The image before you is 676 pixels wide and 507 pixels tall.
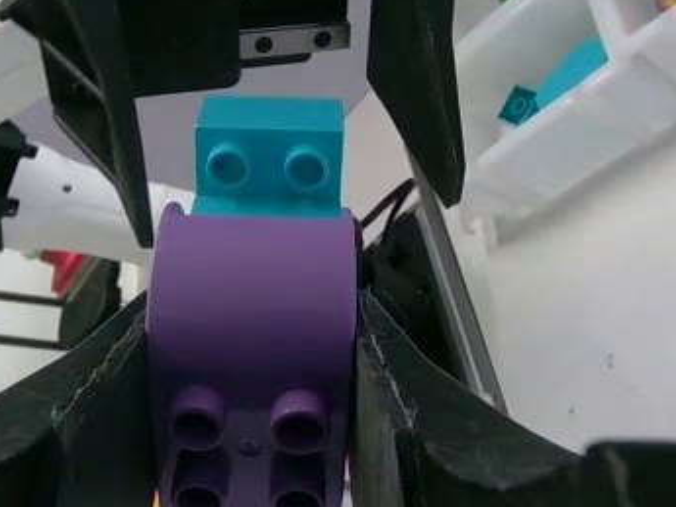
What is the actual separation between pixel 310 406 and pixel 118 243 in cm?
44.4

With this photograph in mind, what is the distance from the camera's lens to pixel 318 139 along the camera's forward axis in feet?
0.439

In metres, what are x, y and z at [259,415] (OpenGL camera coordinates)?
(-0.013, -0.026, -0.124)

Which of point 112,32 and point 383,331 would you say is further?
point 112,32

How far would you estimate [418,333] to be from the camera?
0.629m

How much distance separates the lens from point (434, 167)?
0.205 meters

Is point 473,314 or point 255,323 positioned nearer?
point 255,323

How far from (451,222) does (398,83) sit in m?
0.455

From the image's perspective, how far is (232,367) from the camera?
4.63 inches

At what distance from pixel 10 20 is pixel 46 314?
82.84 inches

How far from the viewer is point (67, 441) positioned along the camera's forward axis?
0.251ft

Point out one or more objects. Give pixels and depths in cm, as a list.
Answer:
- purple lego (251, 347): 11.7 cm
- cyan lego (271, 155): 13.4 cm

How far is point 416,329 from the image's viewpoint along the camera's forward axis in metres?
0.628

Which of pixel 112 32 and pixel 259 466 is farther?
pixel 112 32

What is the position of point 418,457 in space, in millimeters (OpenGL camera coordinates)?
(7, -19, -73)

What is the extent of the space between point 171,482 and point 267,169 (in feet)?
0.181

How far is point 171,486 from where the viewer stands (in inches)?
5.02

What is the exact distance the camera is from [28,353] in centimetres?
243.4
